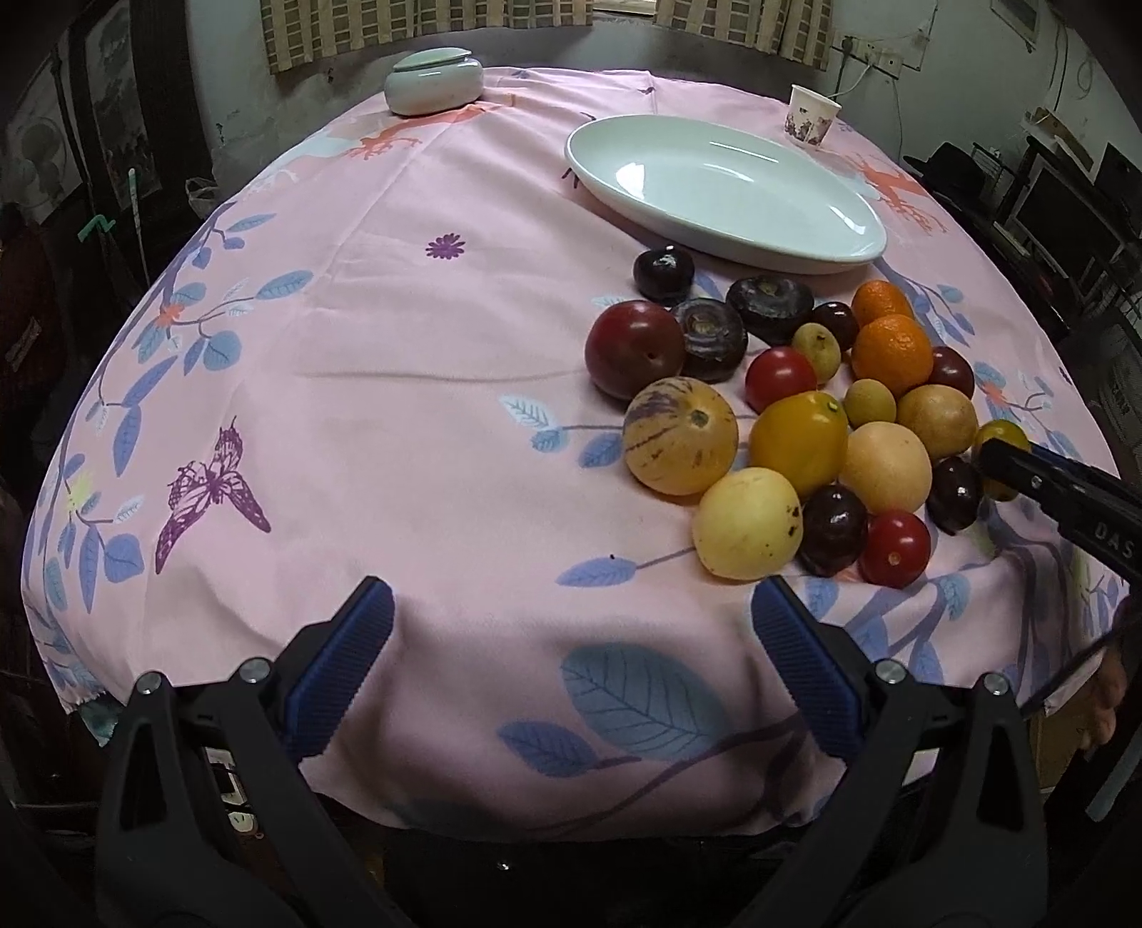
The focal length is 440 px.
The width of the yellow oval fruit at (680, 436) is 4.0 cm.
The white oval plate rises 4.3 cm from the table.
